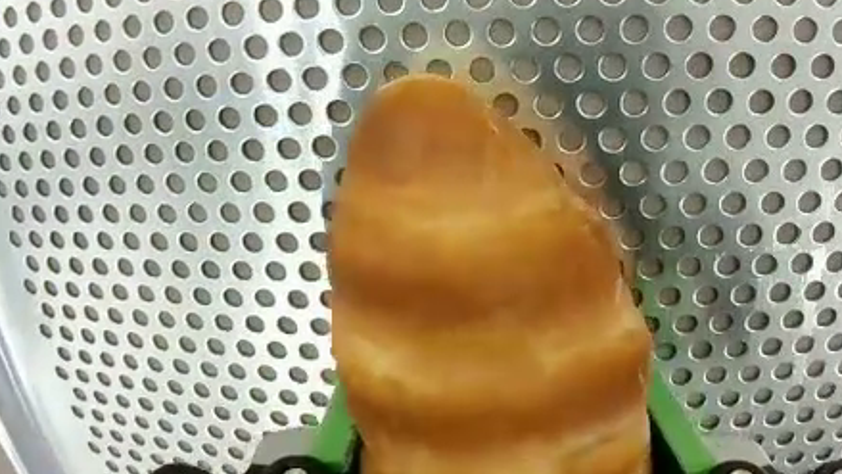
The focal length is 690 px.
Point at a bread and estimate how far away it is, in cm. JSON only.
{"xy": [490, 338], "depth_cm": 9.7}
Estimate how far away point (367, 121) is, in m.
0.10
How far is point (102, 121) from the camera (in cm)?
13.7
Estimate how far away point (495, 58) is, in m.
0.13
